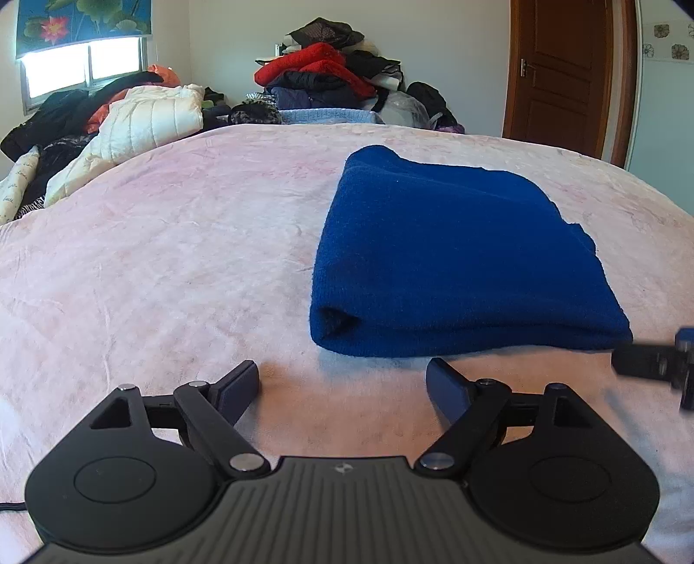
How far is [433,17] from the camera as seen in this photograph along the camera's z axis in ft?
5.321

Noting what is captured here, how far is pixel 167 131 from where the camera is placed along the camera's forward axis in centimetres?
62.2

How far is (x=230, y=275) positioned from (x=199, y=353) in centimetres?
7.2

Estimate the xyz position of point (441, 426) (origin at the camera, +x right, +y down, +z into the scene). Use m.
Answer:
(0.043, 0.060, 0.129)

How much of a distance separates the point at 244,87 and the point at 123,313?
108.97 inches

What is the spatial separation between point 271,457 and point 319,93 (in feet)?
5.876

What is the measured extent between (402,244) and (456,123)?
2.152 metres

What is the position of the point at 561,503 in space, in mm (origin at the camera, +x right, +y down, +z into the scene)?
(40, 39, 39)

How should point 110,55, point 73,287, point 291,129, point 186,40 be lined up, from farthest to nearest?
point 186,40 > point 110,55 > point 291,129 > point 73,287

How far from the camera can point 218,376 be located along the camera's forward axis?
0.150m

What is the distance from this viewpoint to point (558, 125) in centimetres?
182.7

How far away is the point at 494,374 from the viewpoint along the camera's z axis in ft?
0.488

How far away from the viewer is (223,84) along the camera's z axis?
7.459ft

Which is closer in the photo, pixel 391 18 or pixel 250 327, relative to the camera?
pixel 250 327

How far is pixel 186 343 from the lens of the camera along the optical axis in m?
0.166

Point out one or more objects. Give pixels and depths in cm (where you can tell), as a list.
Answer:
- bed [174, 260]: 23.4 cm
- door [564, 74]: 157.2 cm
- window [83, 70]
- folded garment [460, 256]: 17.7 cm

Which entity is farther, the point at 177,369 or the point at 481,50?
the point at 481,50

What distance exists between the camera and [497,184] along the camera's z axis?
0.914 ft
